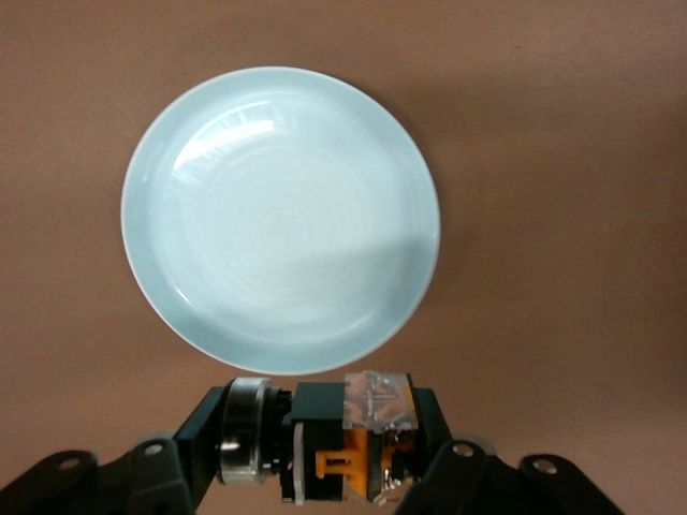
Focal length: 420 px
[request] Can you tell how far the point at (284, 464) is from the camera?
[reply] 126 mm
[request] Please report the distance between the lens and the point at (532, 368).
[reply] 300 mm
[request] How far is the point at (466, 425) from me, looking through this camera?
[reply] 315 mm
[request] Let me check the distance from the point at (284, 464) to the point at (557, 273).
[reply] 226 mm
[request] How far is the point at (234, 138) from where the picture was taken?
[reply] 238 mm
[request] Work out how far the point at (342, 384) is from the camera's viewpoint.
[reply] 144 mm
[request] please estimate depth for the point at (91, 437)
[reply] 309 mm
[request] Tell me the distance between the point at (466, 425) and the point at (91, 437).
[reply] 282 mm
